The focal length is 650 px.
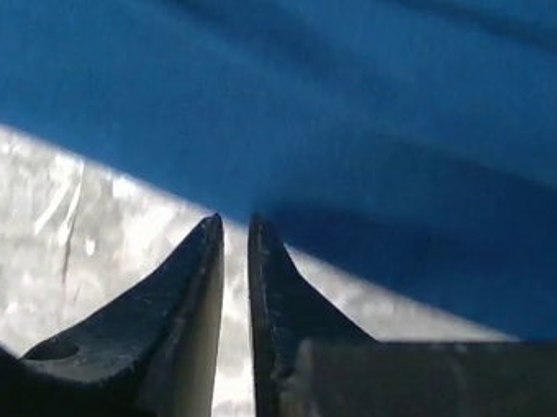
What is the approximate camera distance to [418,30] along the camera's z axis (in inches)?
5.16

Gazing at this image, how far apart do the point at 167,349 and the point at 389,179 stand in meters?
0.075

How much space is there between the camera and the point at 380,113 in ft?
0.449

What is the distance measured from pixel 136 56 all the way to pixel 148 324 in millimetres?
91

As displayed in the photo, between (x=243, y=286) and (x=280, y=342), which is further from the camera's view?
(x=243, y=286)

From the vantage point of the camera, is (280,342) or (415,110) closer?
(280,342)

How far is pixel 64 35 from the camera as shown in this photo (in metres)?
0.165

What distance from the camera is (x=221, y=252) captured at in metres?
0.160

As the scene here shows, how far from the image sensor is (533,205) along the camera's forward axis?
140mm

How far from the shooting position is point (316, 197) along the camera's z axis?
0.518ft

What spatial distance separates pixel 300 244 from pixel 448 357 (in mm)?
132

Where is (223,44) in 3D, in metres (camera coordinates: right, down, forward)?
(-0.013, -0.037, 0.144)

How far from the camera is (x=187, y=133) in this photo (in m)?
0.163

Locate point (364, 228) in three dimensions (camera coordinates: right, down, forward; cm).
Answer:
(2.1, 0.5, 15.7)

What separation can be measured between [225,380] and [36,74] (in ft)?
0.357

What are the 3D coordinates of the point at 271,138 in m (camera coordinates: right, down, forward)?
(-0.002, -0.017, 0.155)

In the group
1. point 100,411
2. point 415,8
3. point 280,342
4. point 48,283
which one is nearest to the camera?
point 100,411

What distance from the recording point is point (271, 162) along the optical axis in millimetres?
158

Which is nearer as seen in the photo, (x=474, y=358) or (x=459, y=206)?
(x=474, y=358)

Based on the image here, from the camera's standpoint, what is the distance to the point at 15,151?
20.4 cm

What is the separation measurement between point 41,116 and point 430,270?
113 millimetres

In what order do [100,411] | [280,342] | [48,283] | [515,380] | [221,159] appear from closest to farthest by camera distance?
[515,380] < [100,411] < [280,342] < [221,159] < [48,283]

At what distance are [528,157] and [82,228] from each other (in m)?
0.137
